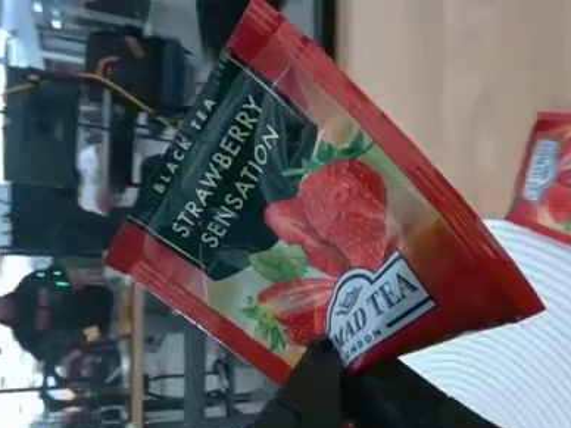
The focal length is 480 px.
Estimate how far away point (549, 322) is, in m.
0.249
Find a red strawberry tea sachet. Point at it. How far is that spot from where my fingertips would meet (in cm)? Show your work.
Where the fingertips would meet: pixel (338, 353), depth ≈ 11.0 cm
Red strawberry tea sachet: pixel (300, 234), depth ≈ 10.7 cm
Forward = object depth − fingertip depth = 10.7 − 11.0 = -0.3 cm
Right of the fingertips ≈ -0.9 cm
Down from the fingertips ≈ -2.7 cm
Total distance = √(forward² + right² + down²) = √((-0.3)² + (-0.9)² + (-2.7)²) = 2.9 cm
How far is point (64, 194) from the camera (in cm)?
281.8
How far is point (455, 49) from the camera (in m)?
0.321
